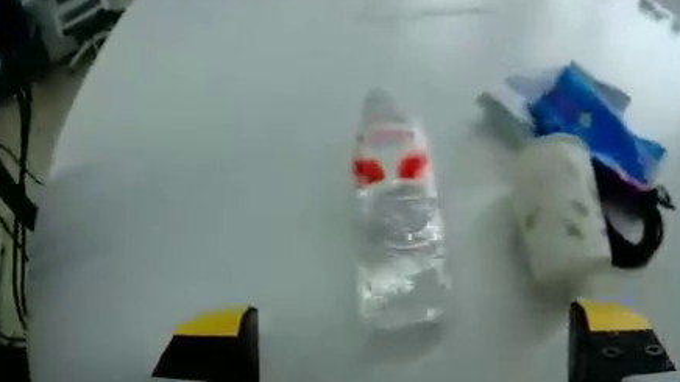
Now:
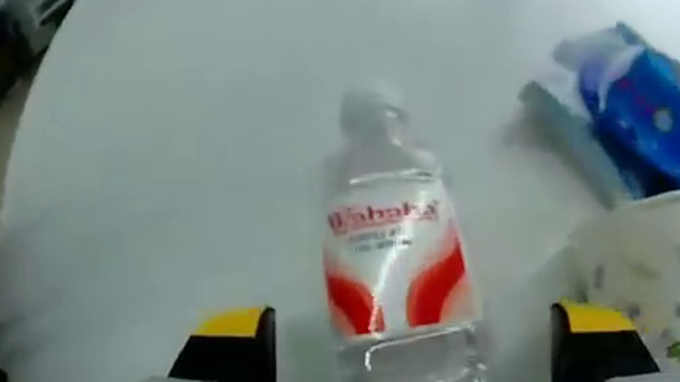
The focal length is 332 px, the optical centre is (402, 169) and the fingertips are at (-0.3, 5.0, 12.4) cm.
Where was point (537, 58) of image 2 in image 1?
[500, 87]
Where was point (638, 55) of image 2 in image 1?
[563, 73]
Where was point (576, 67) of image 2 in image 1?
[525, 91]
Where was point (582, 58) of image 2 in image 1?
[532, 86]
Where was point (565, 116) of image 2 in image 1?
[513, 121]
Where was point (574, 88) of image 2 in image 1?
[523, 104]
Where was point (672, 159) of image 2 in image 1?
[593, 147]
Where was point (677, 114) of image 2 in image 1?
[597, 116]
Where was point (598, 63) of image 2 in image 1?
[542, 86]
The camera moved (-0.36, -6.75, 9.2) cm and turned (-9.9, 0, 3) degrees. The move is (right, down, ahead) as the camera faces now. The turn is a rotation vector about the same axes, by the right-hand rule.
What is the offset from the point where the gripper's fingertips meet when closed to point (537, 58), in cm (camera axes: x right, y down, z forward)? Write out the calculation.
Match in image 1: (500, 87)
Lens distortion: too large to triangulate
Depth by eye ≈ 24.2 cm
Right of the camera ≈ 10.9 cm
Down from the camera ≈ -8.9 cm
From the fingertips = (right, down, depth) - fingertips = (10.9, -8.9, 24.2) - (-0.3, 5.0, 12.4) = (11.2, -13.9, 11.8) cm
Between the fingers? no
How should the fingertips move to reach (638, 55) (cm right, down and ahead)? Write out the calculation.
Match in image 1: (563, 73)
Lens distortion: too large to triangulate
Depth by eye ≈ 15.6 cm
Right of the camera ≈ 14.5 cm
Down from the camera ≈ -6.9 cm
From the fingertips = (right, down, depth) - fingertips = (14.5, -6.9, 15.6) - (-0.3, 5.0, 12.4) = (14.8, -11.9, 3.2) cm
Between the fingers? no
